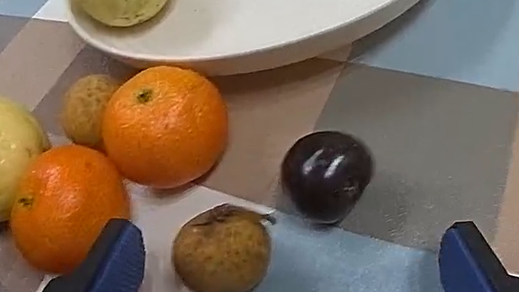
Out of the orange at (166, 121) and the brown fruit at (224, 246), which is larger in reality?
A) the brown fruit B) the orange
B
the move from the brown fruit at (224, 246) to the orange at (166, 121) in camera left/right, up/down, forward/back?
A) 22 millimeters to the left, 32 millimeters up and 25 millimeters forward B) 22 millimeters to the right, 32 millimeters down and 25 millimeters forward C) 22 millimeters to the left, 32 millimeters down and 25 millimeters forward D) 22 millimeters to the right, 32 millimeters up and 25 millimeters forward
A
